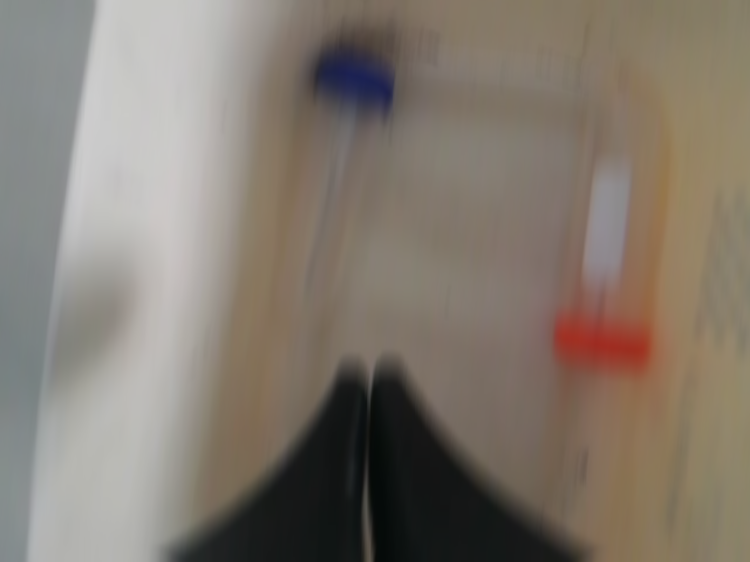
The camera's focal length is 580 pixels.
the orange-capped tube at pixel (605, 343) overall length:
10.6 cm
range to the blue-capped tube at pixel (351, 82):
23.3 cm
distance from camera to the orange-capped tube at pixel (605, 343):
22.5 cm
